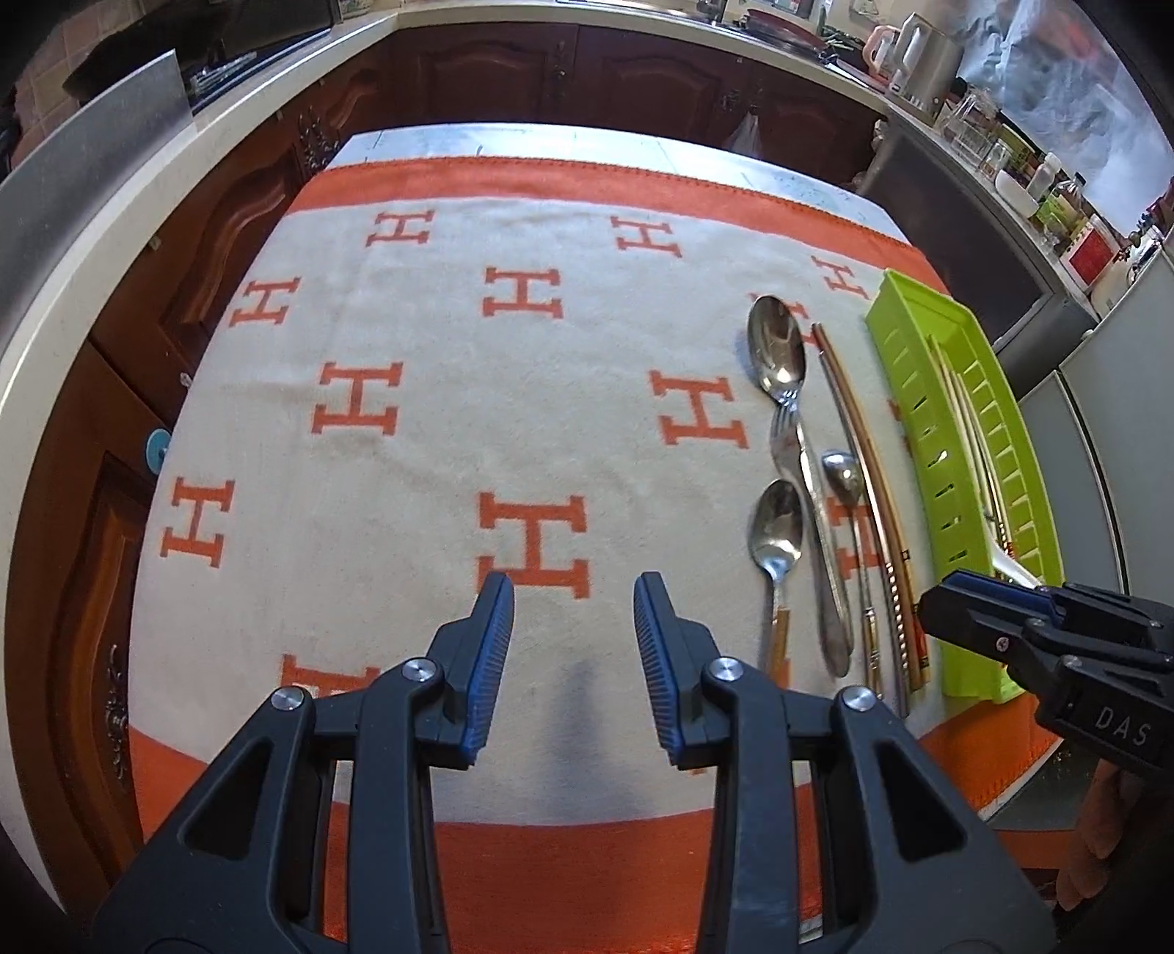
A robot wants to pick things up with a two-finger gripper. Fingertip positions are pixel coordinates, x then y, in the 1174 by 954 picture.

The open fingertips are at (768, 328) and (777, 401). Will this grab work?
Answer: No

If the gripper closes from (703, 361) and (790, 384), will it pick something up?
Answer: No

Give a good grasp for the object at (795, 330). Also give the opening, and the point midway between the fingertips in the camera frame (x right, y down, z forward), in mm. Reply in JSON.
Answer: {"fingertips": [[717, 352], [820, 365]], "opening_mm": 74, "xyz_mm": [116, -60, 244]}

